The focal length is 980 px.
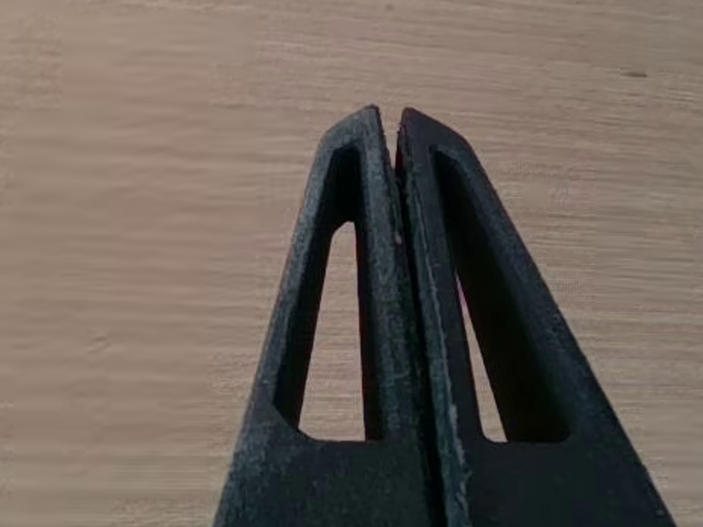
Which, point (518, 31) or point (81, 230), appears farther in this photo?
point (518, 31)

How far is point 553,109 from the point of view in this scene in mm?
221

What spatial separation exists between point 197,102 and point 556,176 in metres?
0.079

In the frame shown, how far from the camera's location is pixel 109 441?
170mm

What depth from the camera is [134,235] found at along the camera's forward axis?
18.5 cm

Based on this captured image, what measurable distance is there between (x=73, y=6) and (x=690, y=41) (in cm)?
14.7

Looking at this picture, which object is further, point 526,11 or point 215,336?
point 526,11

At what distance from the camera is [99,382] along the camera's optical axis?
0.174 m

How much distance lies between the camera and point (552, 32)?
0.230m

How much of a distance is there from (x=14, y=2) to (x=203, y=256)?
0.229 ft

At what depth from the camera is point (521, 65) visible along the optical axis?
224mm

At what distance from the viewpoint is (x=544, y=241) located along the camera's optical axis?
0.677 ft

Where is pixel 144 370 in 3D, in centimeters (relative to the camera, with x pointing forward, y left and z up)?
(17.6, 3.8, -1.9)

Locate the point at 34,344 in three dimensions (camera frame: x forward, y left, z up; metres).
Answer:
(0.173, 0.057, -0.014)

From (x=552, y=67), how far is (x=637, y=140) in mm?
25

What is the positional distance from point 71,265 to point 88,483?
4.0cm

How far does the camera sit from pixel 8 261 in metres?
0.178

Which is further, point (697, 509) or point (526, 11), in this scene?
point (526, 11)

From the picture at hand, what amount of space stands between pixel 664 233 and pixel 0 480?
142 mm

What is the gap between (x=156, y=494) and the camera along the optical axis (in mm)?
169

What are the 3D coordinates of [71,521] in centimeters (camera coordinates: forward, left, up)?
(16.4, 4.7, -4.3)
